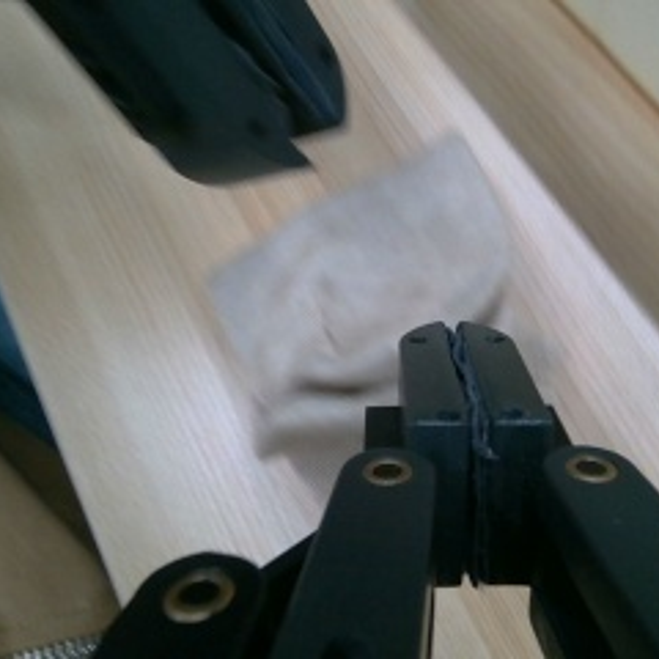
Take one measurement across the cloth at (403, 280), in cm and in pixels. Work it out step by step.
Physical size ≈ 9.4 cm
Edges: (250, 390), (500, 211)
Size in pixels = √((500 - 250)² + (390 - 211)²) = 307 px
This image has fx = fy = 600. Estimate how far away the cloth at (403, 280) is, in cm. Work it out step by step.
Distance = focal length × physical size / size in pixels = 600 × 9.4 / 307 = 18.4 cm
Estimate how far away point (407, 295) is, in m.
0.181
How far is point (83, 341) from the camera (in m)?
0.189
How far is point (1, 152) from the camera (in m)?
0.216
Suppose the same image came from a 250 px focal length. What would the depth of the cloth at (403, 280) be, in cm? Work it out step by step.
Distance = focal length × physical size / size in pixels = 250 × 9.4 / 307 = 7.7 cm
